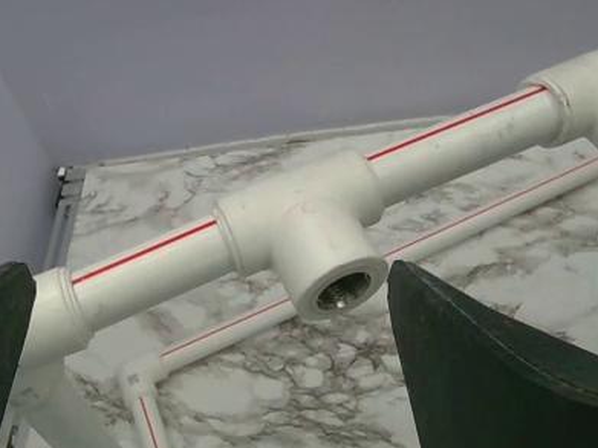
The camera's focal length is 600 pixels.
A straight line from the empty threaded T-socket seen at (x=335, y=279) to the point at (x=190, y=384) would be 0.45 m long.
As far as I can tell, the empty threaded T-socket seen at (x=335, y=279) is 0.20 m from the camera.
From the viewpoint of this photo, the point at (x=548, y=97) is 0.26 m away.
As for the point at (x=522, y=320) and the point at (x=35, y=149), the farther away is the point at (x=35, y=149).
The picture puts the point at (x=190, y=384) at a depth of 0.61 m.
